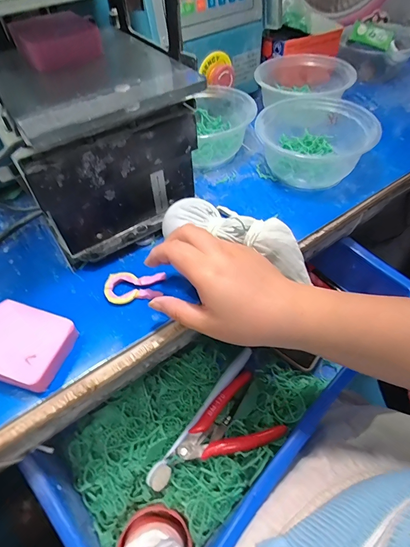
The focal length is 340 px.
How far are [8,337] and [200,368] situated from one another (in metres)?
0.213

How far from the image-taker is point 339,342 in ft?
0.828

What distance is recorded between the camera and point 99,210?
0.320 meters

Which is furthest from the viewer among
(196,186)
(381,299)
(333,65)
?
(333,65)

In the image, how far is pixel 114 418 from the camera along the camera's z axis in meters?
0.370

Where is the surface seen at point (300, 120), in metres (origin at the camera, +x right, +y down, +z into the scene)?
(0.129, -0.207, 0.450)

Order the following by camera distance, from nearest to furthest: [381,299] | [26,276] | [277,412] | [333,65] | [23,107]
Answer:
[23,107] < [381,299] < [26,276] < [277,412] < [333,65]

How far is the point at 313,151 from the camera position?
0.428 m

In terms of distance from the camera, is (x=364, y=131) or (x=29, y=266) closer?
(x=29, y=266)

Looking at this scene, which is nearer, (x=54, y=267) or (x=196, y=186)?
(x=54, y=267)

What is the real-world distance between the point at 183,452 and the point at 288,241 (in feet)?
0.784

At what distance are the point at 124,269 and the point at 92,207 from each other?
6.9 centimetres

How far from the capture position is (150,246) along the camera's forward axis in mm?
361

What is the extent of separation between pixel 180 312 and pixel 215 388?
0.161 metres

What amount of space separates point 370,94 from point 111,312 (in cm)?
53.8

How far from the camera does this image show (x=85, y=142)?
27.4 cm

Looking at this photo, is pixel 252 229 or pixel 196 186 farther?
pixel 196 186

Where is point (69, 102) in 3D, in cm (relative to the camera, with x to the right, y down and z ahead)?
(-9.5, -11.9, 23.2)

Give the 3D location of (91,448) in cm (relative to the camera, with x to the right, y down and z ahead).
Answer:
(-12.1, 18.5, 35.8)

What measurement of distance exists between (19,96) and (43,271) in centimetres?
16.5

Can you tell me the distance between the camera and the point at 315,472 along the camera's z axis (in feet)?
1.021

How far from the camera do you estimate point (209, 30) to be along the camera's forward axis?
436 mm

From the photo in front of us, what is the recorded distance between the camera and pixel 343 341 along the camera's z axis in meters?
0.251
